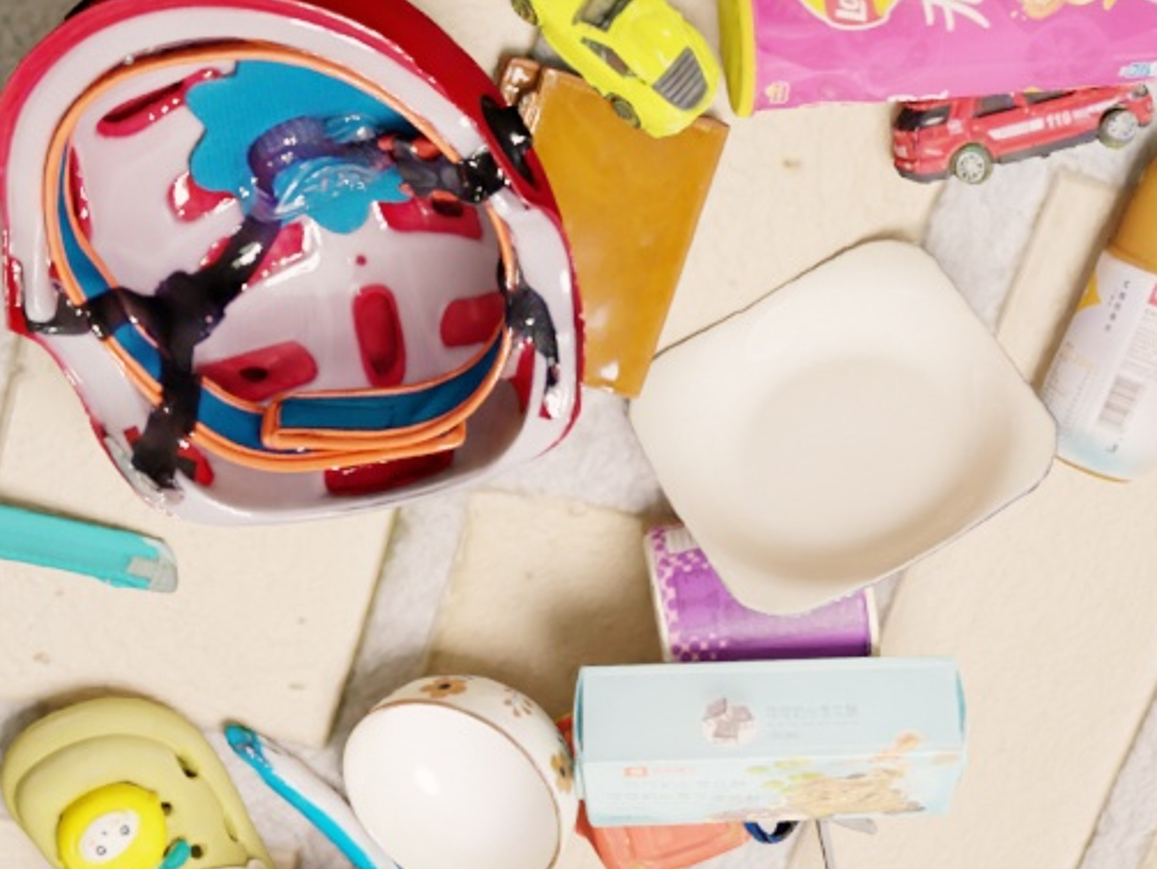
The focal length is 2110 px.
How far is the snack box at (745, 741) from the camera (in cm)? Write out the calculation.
Endpoints: (571, 747), (967, 737)
Actual span ~ 18.0 cm
Apparent span = sqrt((967 - 571)**2 + (747 - 737)**2) = 396 px
Depth = focal length * actual span / apparent span = 2110 * 18.0 / 396 = 95.9 cm
